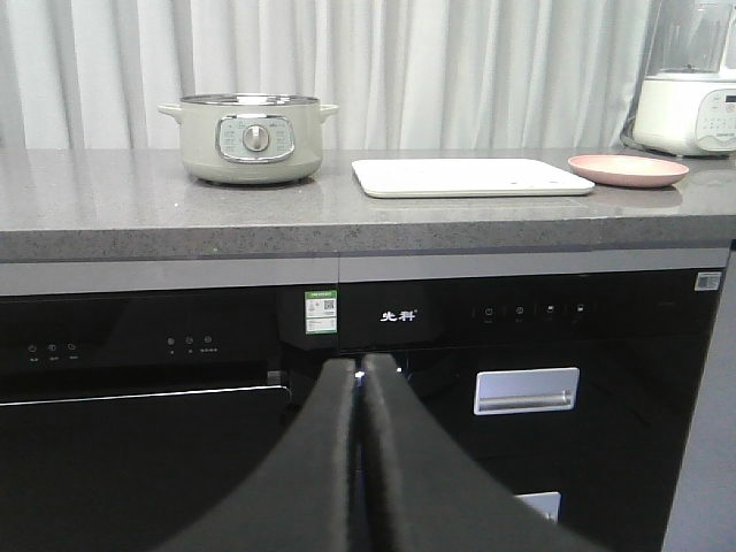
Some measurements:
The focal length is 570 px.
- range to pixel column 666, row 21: 131.6 cm
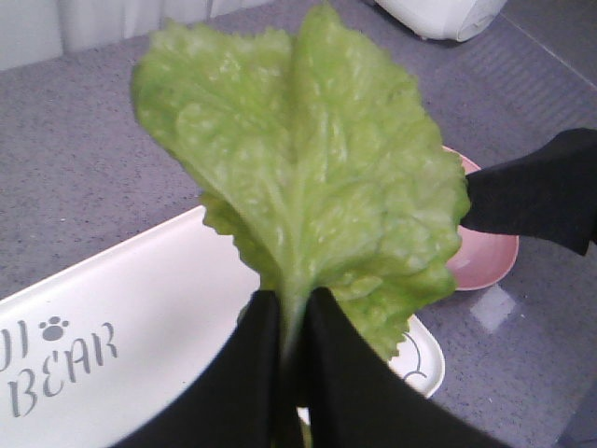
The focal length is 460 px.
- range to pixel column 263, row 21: 67.0 cm
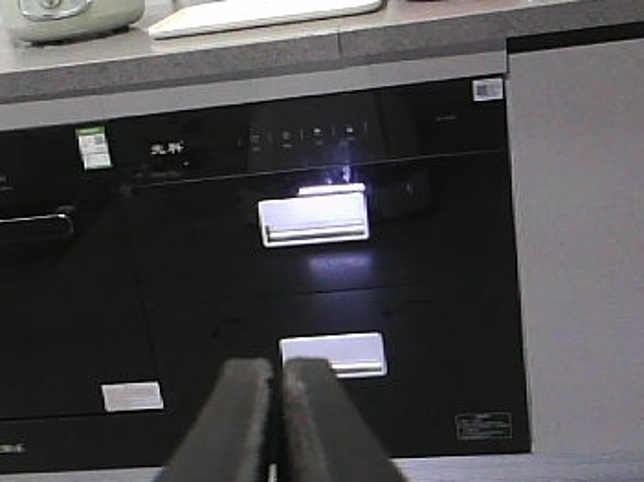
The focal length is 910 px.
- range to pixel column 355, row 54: 125.6 cm
